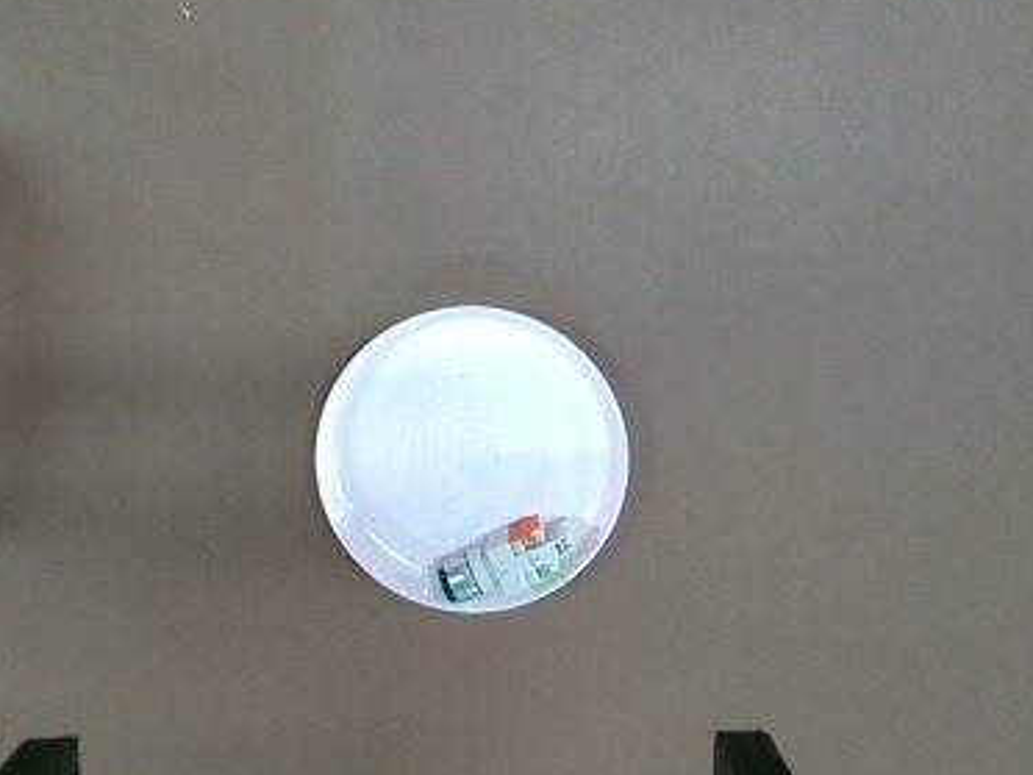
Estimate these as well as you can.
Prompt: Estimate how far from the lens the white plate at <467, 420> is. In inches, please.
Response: Its depth is about 25.2 in.

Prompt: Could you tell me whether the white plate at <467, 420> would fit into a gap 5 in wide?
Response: no

